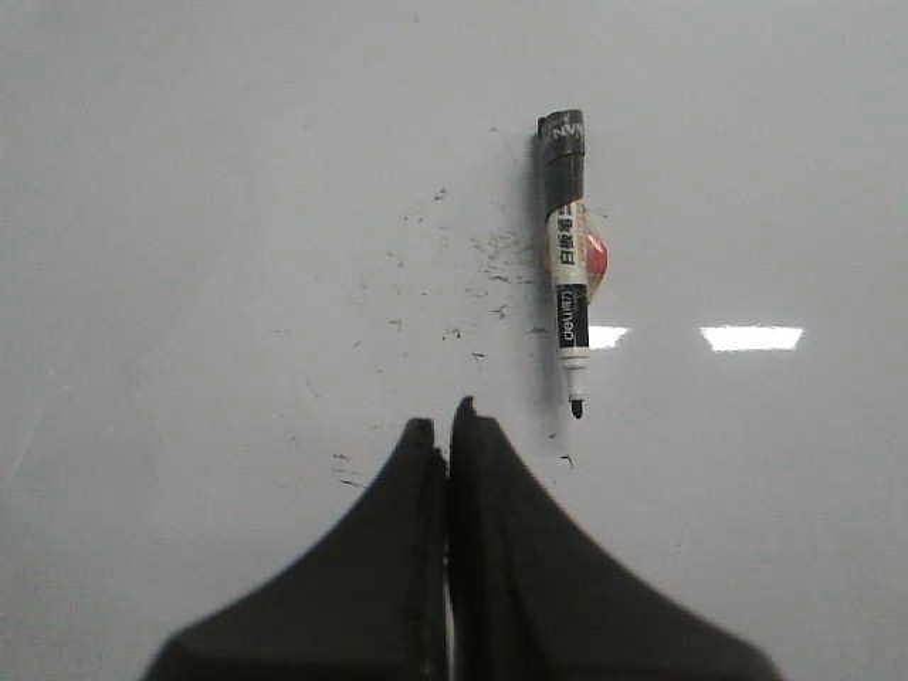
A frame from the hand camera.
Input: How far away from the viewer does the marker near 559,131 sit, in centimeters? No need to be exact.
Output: 31 cm.
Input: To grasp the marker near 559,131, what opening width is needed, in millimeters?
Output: 16 mm.
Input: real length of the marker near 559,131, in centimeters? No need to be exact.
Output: 13 cm.
